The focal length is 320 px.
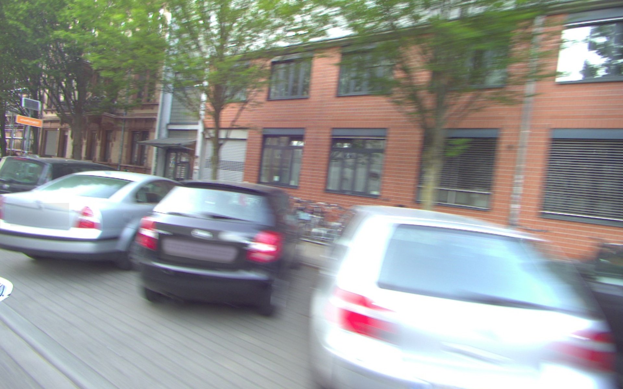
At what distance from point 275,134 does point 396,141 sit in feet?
18.3

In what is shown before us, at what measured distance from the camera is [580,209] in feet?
29.5

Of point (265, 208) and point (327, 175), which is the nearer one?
point (265, 208)

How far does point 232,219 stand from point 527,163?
961cm

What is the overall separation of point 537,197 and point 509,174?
3.24 ft

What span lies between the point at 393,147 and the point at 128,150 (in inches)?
681

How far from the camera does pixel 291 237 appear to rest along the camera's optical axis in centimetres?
437

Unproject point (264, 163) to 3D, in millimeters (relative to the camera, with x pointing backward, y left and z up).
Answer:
(-15157, 2310, 1817)

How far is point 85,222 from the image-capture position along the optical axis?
417cm

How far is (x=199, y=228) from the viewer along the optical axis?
327cm

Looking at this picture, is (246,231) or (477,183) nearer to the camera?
(246,231)

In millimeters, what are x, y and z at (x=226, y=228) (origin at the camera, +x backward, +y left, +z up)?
(-3297, 888, -249)

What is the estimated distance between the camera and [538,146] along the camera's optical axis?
9.46 meters

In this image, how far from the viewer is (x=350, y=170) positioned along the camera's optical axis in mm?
15442

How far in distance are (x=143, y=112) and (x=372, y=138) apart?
49.7 feet

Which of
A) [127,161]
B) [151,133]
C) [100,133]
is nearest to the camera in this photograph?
[151,133]

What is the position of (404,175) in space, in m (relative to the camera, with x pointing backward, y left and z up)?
(-11.43, -3.28, 0.94)

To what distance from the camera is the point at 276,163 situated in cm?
1680

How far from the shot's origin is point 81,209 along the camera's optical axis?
13.6ft

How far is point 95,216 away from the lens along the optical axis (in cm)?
419

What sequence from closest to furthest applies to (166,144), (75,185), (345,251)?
(345,251)
(75,185)
(166,144)

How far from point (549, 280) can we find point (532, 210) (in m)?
9.00

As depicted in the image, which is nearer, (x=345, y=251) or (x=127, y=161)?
(x=345, y=251)
